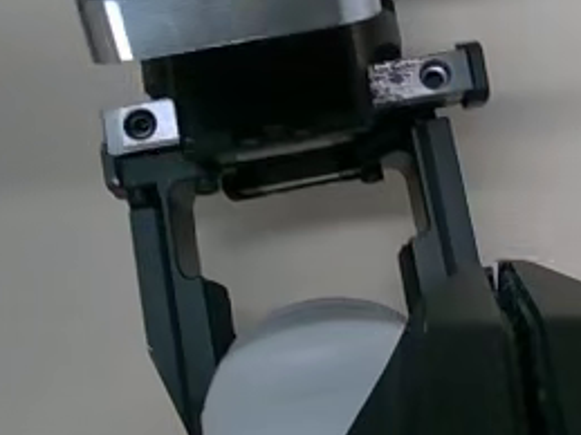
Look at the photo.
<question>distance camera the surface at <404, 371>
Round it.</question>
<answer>0.07 meters.</answer>
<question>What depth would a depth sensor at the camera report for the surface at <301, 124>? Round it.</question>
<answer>0.16 meters.</answer>
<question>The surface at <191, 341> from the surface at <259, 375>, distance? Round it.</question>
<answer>0.04 meters.</answer>
